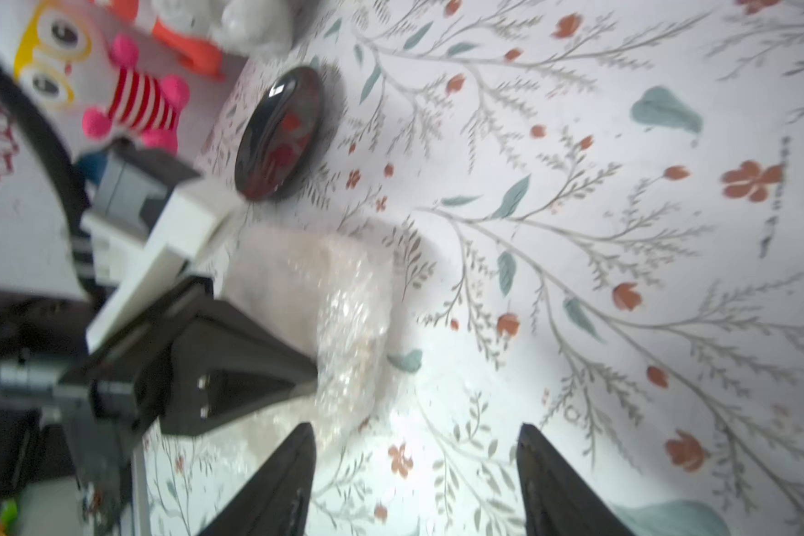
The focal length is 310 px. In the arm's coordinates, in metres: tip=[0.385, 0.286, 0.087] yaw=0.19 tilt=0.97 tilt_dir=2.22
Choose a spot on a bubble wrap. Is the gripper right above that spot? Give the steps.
Bubble wrap: pixel (311, 284)
Where the gripper would land: (495, 426)
Gap right in the picture: about -0.106 m
Gap up in the picture: about 0.077 m
Picture right, in the arm's axes = (cos(yaw), sin(yaw)) = (cos(0.19), sin(0.19)) = (0.982, 0.189)
Picture up, in the arm's axes = (-sin(yaw), cos(yaw)) = (-0.189, 0.982)
Move = gap right * picture right + gap up * picture up = -0.106 * (0.982, 0.189) + 0.077 * (-0.189, 0.982) = (-0.119, 0.056) m
Target = tip + move = (0.385, 0.286) + (-0.119, 0.056) = (0.266, 0.342) m
Distance to move = sqrt((-0.119)^2 + 0.056^2) = 0.132 m
Lined up (within 0.02 m)? 0.132 >= 0.02, so no
